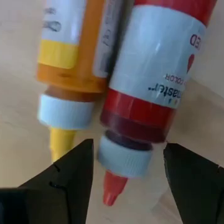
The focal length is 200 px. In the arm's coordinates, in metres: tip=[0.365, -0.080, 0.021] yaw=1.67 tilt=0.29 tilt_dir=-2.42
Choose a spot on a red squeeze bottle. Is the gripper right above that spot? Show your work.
Red squeeze bottle: pixel (161, 74)
Spot straight below the gripper: (131, 149)
Offset right in the image ≈ 0.014 m
Offset up in the image ≈ 0.038 m
Image right, in the arm's axes = (cos(yaw), sin(yaw)) = (cos(1.67), sin(1.67)) = (-0.099, 0.995)
Image up, in the arm's axes = (-sin(yaw), cos(yaw)) = (-0.995, -0.099)
Move = offset right × image right + offset up × image up = 0.014 × (-0.099, 0.995) + 0.038 × (-0.995, -0.099) = (-0.039, 0.010) m
Goal = tip + move = (0.365, -0.080) + (-0.039, 0.010) = (0.326, -0.070) m
Length of the move = √((-0.039)² + 0.010²) = 0.040 m
Lined up (within 0.02 m)? 0.040 ≥ 0.02, so no
